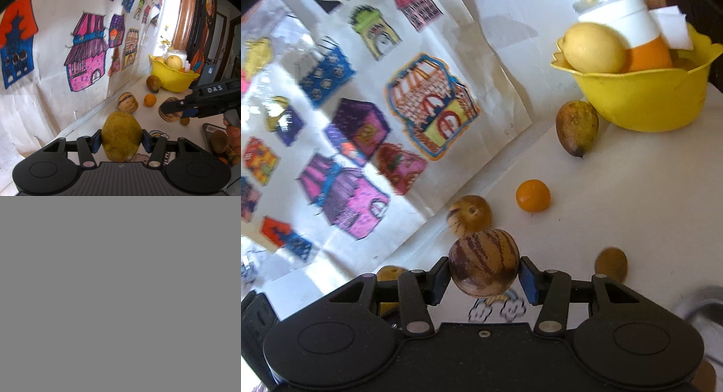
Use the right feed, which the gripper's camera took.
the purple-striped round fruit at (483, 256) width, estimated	41 mm
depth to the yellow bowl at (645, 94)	140 mm
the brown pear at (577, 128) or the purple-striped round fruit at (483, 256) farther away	the brown pear
